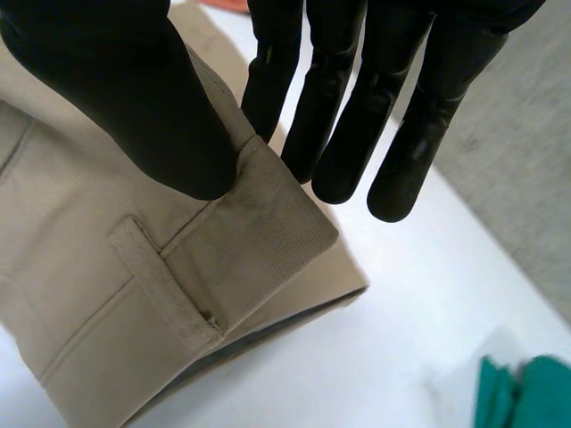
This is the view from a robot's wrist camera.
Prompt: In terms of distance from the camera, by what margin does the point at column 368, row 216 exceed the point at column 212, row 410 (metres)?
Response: 0.229

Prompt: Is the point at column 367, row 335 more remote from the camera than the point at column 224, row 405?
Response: Yes.

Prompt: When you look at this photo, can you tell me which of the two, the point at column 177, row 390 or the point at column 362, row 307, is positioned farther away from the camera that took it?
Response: point at column 362, row 307

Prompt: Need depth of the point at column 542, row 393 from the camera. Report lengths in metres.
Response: 0.344

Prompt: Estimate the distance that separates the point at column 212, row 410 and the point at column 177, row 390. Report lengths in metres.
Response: 0.026

